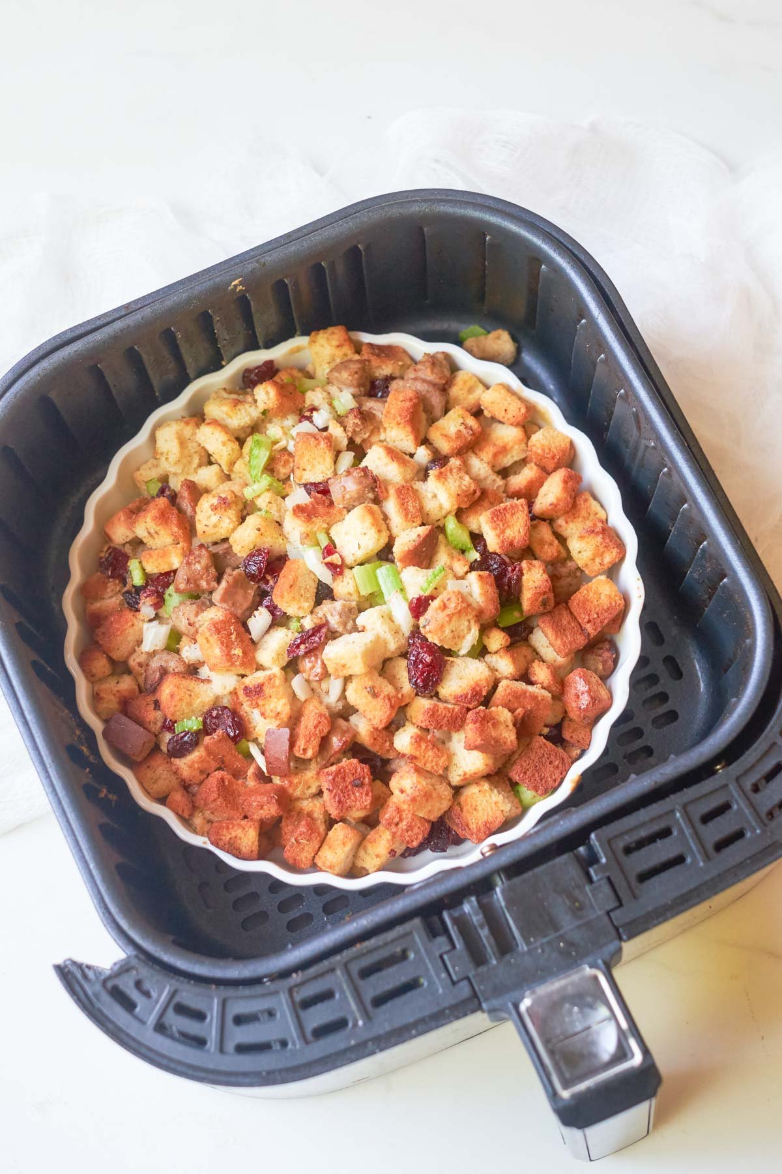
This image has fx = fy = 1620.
Query: Looking at this photo, what's the depth of the toasted bread cube at x=482, y=808? No need to be exact. Use a full sentence.
Result: Measured from the camera, the toasted bread cube at x=482, y=808 is 52 centimetres away.
Query: what is distance of pixel x=753, y=377 to the camera
No need to be exact. Use a full sentence.
Result: The camera sees pixel x=753, y=377 at a depth of 62 centimetres.
Query: Distance from pixel x=753, y=377 to the toasted bread cube at x=482, y=808? No need to be exact. Use a full sentence.
Result: In the real scene, the toasted bread cube at x=482, y=808 and pixel x=753, y=377 are separated by 21 centimetres, point to point.
Query: Going by depth from the camera, is pixel x=297, y=209 the nearer one relative to pixel x=312, y=552?
Result: no
Query: How far back from the lens is pixel x=434, y=526? No need to be exact. Use a full sentence.
Result: The image puts pixel x=434, y=526 at a depth of 55 centimetres.
